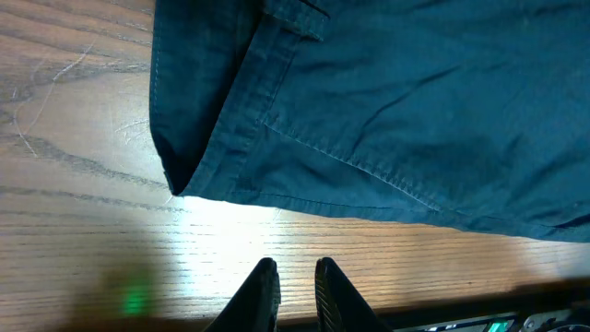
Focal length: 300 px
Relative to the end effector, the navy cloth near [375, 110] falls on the right.
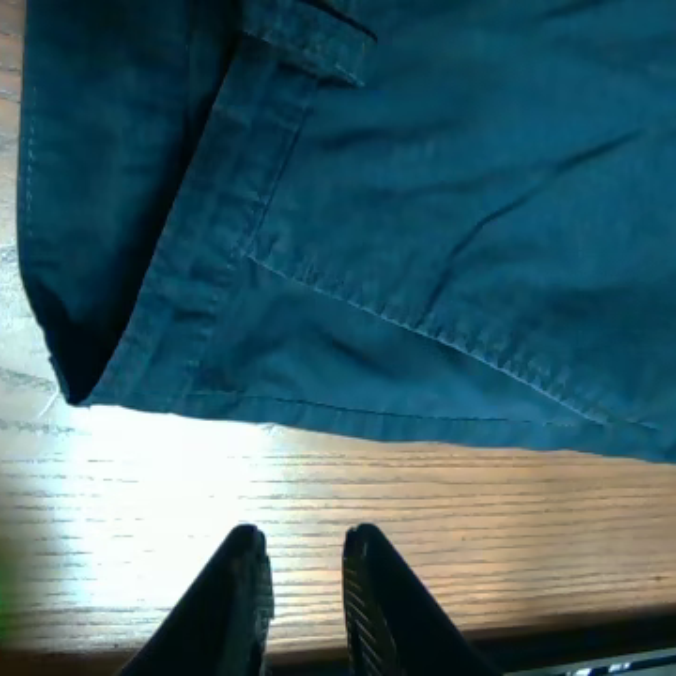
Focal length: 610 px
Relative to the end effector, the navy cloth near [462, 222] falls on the right.
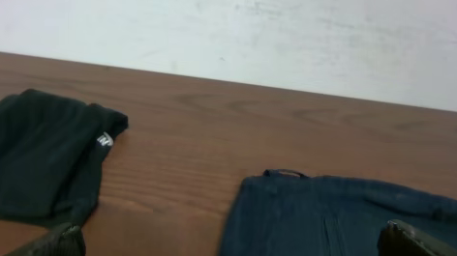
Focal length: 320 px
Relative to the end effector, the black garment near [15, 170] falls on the left.
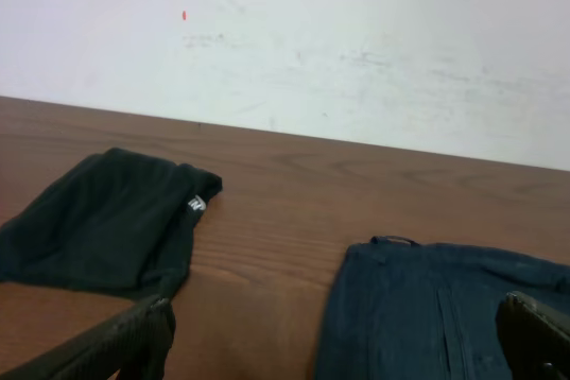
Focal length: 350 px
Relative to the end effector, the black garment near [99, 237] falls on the left.
